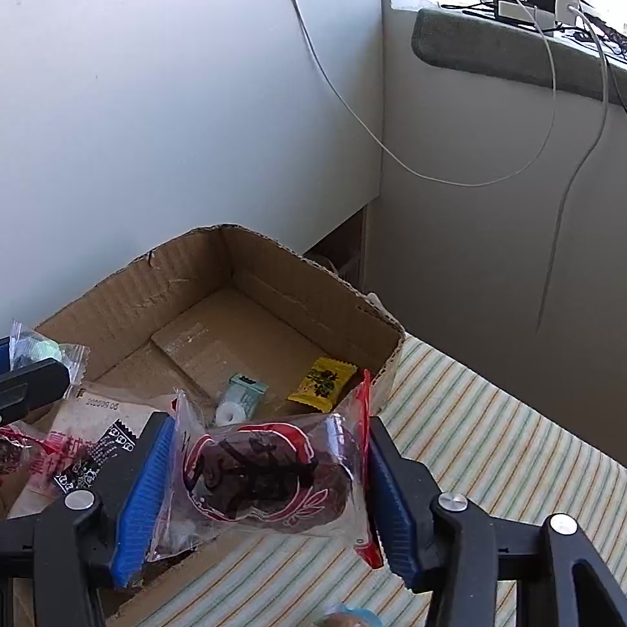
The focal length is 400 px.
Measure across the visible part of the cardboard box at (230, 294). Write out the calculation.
Physical span ≈ 12.2 cm
Edges: (201, 407), (248, 229)
Span in the image = √((248 − 201)² + (407 − 229)²) = 184 px
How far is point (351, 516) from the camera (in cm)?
8.8
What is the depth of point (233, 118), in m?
0.34
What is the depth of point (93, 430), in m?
0.20
